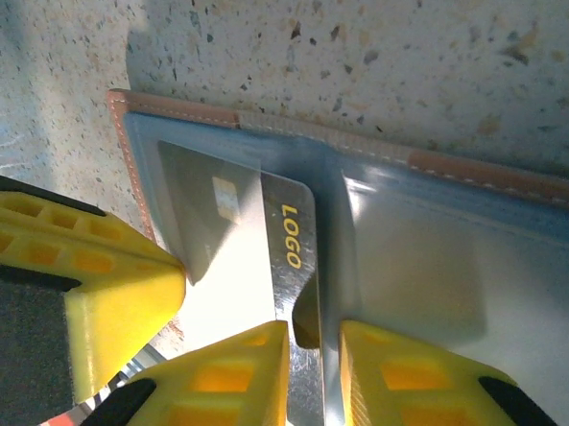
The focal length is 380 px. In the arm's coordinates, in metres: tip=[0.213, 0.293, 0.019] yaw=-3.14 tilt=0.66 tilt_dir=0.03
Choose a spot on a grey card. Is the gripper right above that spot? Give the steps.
Grey card: at (241, 225)
Spot straight below the gripper: (320, 332)
Gap right in the image ~ -0.025 m
Gap up in the image ~ 0.022 m
Image right, in the arm's axes = (cos(yaw), sin(yaw)) = (cos(-3.14), sin(-3.14)) = (-1.000, -0.002)
Image up, in the arm's axes = (-sin(yaw), cos(yaw)) = (0.002, -1.000)
Move = gap right * image right + gap up * image up = -0.025 * (-1.000, -0.002) + 0.022 * (0.002, -1.000) = (0.025, -0.022) m
Goal = tip + move = (0.213, 0.293) + (0.025, -0.022) = (0.238, 0.271) m
Length of the move = sqrt(0.025**2 + (-0.022)**2) = 0.033 m
Lined up (within 0.02 m)? 0.033 >= 0.02, so no
